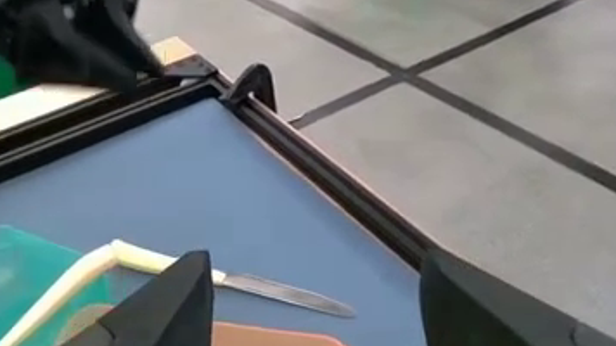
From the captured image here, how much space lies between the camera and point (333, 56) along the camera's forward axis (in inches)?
102.33

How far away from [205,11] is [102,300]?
290.9cm

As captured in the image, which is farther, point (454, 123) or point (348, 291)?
point (454, 123)

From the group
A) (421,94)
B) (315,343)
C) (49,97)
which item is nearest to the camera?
(315,343)

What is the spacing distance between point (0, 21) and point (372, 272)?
320mm

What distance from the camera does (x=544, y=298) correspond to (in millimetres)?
1479

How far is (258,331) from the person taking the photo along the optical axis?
345 mm

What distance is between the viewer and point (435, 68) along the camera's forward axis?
244.6cm

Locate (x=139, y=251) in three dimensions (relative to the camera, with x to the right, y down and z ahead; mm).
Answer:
(-150, 70, 484)

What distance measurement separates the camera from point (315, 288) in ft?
1.468

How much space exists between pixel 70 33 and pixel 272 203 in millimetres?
248

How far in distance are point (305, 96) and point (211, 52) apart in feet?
2.170

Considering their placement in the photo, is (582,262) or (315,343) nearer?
(315,343)

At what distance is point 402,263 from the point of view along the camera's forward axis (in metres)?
0.463

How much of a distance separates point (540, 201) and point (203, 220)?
4.862 ft

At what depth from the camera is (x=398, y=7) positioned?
2.948 meters

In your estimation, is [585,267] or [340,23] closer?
[585,267]

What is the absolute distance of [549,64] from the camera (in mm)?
2398

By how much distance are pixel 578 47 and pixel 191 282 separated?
272.8 centimetres

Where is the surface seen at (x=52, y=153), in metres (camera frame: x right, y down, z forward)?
(-0.285, -0.022, 0.602)

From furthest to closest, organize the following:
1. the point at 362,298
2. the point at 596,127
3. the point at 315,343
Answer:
the point at 596,127 → the point at 362,298 → the point at 315,343

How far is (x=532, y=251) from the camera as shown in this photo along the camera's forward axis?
1.607m

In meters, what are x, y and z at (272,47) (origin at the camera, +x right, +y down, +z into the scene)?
(-0.177, -0.601, 2.711)
